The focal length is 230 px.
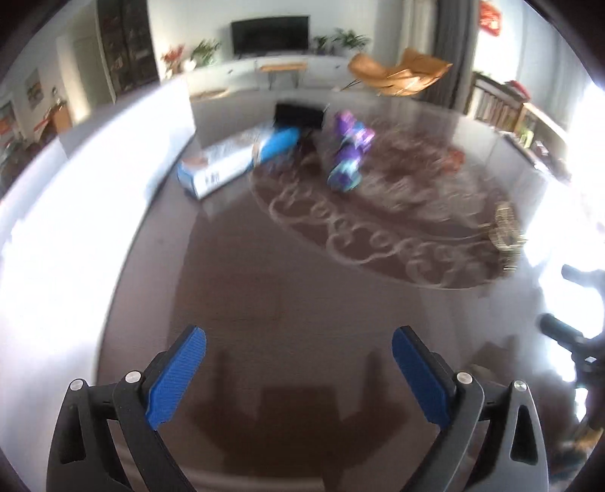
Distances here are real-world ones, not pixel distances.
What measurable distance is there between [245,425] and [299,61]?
3.043 m

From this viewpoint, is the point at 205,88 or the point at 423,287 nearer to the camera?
the point at 423,287

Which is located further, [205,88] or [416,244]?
[205,88]

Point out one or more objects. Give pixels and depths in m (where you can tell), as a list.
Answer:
- blue pouch (280, 142): 0.237 m
- white-blue box (216, 167): 0.195 m
- white bin wall (125, 125): 0.137 m
- clip (505, 227)

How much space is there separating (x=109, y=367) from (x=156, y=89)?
11.41 inches

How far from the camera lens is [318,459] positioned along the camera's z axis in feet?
0.300

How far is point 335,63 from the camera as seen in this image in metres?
1.985

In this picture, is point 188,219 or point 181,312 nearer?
point 181,312

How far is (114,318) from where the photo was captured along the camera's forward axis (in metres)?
0.137

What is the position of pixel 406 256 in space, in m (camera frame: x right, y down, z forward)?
(0.084, -0.003, 0.166)

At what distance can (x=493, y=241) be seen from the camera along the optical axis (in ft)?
0.575

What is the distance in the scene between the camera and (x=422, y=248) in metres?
0.170

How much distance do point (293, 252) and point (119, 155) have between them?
17.3 cm

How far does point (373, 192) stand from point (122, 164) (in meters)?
0.234

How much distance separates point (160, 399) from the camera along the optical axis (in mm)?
61

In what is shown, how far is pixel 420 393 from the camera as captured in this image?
0.073 metres

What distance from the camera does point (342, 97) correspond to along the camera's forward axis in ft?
1.343

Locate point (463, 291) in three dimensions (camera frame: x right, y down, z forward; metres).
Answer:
(0.128, 0.024, 0.146)
